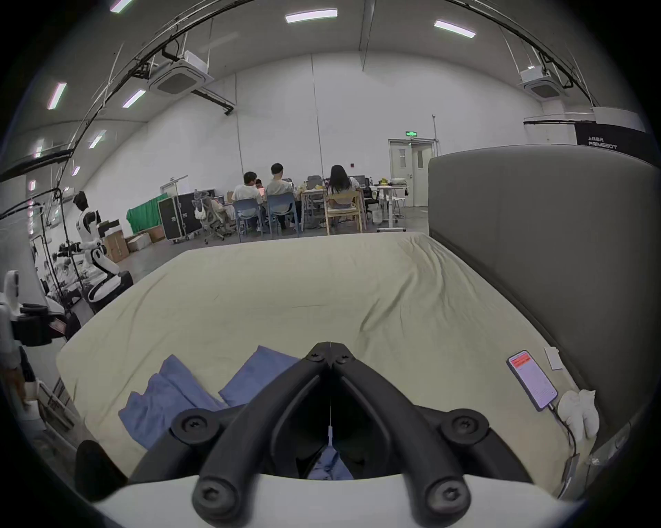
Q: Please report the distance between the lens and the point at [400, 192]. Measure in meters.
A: Depth: 5.12 meters.
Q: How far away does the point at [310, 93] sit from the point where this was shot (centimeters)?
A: Looks like 448 centimeters.
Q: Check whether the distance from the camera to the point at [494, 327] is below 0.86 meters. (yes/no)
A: Yes.
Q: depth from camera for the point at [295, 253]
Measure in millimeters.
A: The camera is 1075 millimeters from the point at [295, 253].
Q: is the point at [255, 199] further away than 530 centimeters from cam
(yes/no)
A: No.
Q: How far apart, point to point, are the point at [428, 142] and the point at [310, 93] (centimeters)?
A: approx 400 centimeters
